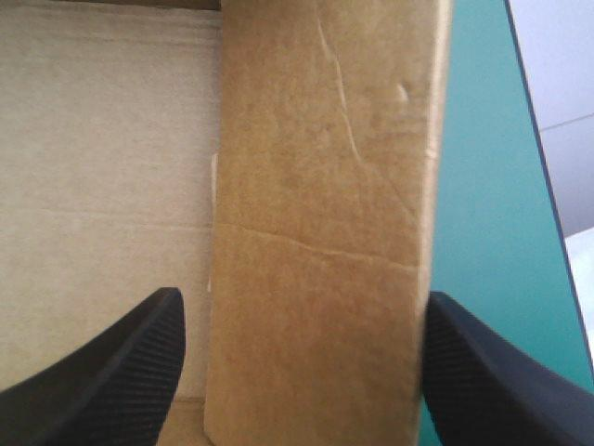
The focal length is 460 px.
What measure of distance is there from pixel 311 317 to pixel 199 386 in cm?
11.2

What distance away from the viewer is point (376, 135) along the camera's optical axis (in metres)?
0.120

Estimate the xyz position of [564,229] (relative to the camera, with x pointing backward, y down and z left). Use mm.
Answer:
(-226, 13, -131)

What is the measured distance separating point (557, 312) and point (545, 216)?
46 mm

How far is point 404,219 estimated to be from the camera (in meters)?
0.113

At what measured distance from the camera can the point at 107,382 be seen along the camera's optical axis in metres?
0.077

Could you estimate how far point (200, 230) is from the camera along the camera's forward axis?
0.221 metres

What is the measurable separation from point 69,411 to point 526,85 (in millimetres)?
220

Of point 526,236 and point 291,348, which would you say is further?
point 526,236

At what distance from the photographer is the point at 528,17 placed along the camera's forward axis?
22.4 centimetres

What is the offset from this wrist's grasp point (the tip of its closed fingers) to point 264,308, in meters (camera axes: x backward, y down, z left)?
(-0.035, 0.004, 0.012)

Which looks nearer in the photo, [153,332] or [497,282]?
[153,332]

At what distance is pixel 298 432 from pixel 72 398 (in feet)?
0.288

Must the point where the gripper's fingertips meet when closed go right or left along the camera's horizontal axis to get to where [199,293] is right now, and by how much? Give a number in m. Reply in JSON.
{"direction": "left", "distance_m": 0.048}

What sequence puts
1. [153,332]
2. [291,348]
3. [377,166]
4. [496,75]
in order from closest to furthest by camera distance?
[153,332]
[377,166]
[291,348]
[496,75]

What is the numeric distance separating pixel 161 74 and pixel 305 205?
0.119 meters

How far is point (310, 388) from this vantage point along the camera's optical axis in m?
0.137

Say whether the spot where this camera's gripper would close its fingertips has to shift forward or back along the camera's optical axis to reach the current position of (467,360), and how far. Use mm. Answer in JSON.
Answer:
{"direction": "back", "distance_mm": 31}

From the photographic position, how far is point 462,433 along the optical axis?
0.094 m

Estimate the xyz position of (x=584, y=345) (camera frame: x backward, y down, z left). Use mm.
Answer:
(-217, 67, -135)

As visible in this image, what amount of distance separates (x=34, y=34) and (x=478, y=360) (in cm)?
22.9

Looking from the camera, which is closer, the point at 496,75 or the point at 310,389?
the point at 310,389

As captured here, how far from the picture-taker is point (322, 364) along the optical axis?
0.437 ft

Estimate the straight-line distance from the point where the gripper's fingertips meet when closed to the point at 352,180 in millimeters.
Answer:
41

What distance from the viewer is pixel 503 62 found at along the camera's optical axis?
0.215 m

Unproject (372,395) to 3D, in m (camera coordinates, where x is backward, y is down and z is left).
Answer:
(-0.119, 0.050, -0.020)

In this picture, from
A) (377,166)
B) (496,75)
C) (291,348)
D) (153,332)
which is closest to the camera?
(153,332)
